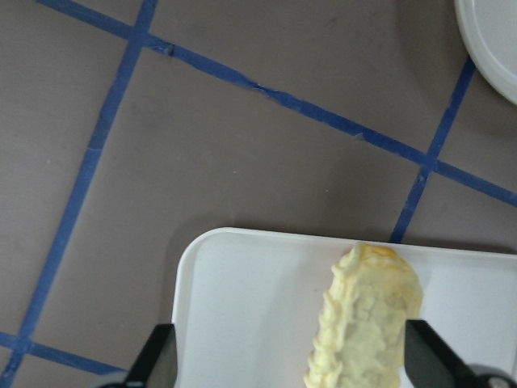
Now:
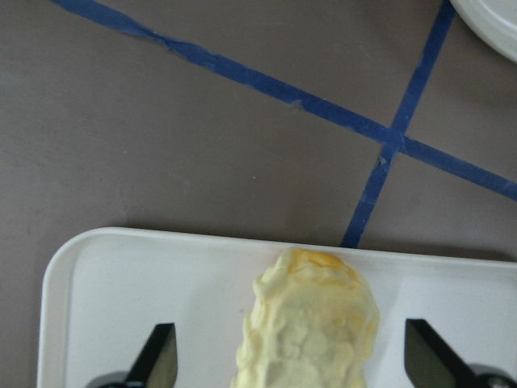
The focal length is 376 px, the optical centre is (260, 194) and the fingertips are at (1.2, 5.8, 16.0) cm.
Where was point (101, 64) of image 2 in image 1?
[219, 107]
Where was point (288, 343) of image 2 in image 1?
[361, 309]
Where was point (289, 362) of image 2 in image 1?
[361, 323]
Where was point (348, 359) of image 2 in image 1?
[402, 321]
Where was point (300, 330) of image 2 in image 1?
[369, 300]
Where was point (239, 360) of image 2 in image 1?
[323, 323]
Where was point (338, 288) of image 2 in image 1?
[396, 271]
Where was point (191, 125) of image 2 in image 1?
[282, 152]
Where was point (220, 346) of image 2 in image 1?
[299, 316]
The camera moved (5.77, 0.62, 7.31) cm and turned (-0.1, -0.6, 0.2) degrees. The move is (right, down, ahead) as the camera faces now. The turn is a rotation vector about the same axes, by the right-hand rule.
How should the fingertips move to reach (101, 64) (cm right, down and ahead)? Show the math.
Match in image 1: (219, 107)
Lens distortion: small
With the camera's turn undone = (219, 107) rotated by (0.1, 0.6, -0.2) degrees = (223, 107)
Disparity in x = 223 − 101 = 122 px
Pixels from centre = 223 − 260 = -37 px
Depth = (focal length × move right − pixels from centre × move ahead) ÷ disparity = (376 × 5.77 − (-37) × 7.31) ÷ 122 = (2169.52 − (-270.47)) ÷ 122 = 2439.99 ÷ 122 = 20.0 cm
Right of the camera = (x − centre x) × depth ÷ focal length = (101 − 260) × 20.0 ÷ 376 = -8.5 cm
Down from the camera = (y − centre y) × depth ÷ focal length = (64 − 194) × 20.0 ÷ 376 = -6.9 cm
Offset = (right, down, depth) − fingertips = (-8.5, -6.9, 20.0) − (1.2, 5.8, 16.0) = (-9.7, -12.7, 4.0) cm
Would closing now pinch that exact spot? no
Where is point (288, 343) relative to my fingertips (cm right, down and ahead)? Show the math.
Match in image 1: (361, 309)
Lens distortion: small
With the camera's turn undone = (361, 309) rotated by (0.1, 0.6, -0.2) degrees = (366, 308)
Disparity in x = 366 − 288 = 78 px
Pixels from centre = 366 − 260 = 106 px
Depth = (focal length × move right − pixels from centre × move ahead) ÷ disparity = (376 × 5.77 − 106 × 7.31) ÷ 78 = (2169.52 − 774.86) ÷ 78 = 1394.66 ÷ 78 = 17.9 cm
Right of the camera = (x − centre x) × depth ÷ focal length = (288 − 260) × 17.9 ÷ 376 = 1.3 cm
Down from the camera = (y − centre y) × depth ÷ focal length = (343 − 194) × 17.9 ÷ 376 = 7.1 cm
Offset = (right, down, depth) − fingertips = (1.3, 7.1, 17.9) − (1.2, 5.8, 16.0) = (0.1, 1.3, 1.9) cm
Would closing now pinch that exact spot? no
